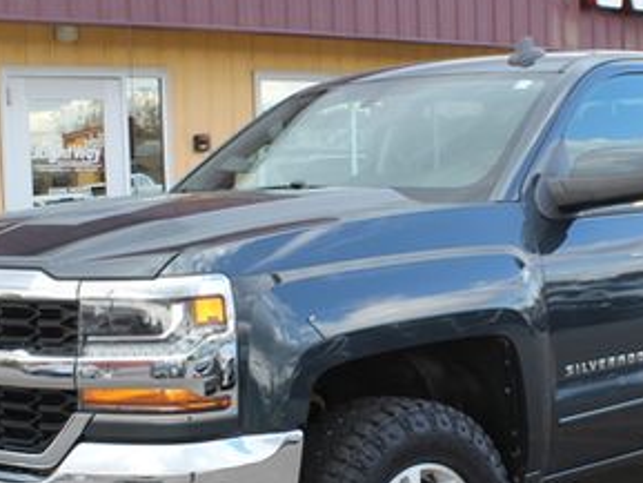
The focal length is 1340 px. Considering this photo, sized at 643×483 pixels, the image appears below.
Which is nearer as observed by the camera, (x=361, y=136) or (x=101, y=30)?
(x=361, y=136)

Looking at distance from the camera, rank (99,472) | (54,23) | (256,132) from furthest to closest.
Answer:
(54,23) → (256,132) → (99,472)

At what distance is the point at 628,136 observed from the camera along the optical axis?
4.96 metres

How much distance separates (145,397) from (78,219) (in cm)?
85

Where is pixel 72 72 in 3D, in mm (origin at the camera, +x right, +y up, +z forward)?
(-2018, 1366, 11081)

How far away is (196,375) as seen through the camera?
345 cm

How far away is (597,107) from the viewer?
192 inches

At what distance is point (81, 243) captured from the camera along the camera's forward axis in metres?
3.77

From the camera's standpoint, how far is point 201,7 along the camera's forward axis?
36.1 ft

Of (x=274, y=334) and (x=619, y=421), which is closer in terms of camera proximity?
(x=274, y=334)

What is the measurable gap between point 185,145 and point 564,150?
744cm

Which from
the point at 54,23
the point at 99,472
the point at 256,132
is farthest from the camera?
the point at 54,23

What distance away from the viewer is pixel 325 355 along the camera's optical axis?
12.0 feet

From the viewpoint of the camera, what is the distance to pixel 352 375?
4.10m

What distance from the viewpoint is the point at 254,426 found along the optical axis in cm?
351

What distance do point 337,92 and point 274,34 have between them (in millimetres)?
6388

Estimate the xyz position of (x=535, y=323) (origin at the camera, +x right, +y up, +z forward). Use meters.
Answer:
(0.68, -0.26, 4.25)

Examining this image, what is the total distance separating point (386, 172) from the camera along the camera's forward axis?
15.4 feet

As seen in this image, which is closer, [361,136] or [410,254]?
[410,254]

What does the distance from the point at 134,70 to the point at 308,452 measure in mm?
8053

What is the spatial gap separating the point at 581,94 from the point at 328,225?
1.38 m

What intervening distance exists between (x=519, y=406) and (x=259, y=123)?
1.94 metres

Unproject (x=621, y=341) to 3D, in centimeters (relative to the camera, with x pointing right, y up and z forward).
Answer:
(104, -35, 458)
